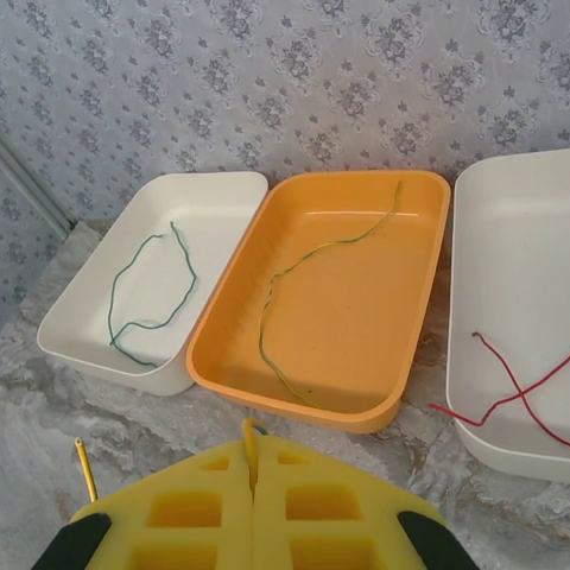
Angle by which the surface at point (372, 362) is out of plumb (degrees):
89
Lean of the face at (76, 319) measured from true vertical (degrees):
7
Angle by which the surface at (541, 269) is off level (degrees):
1
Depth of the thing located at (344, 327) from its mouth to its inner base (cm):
6.7
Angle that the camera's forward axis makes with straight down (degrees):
44
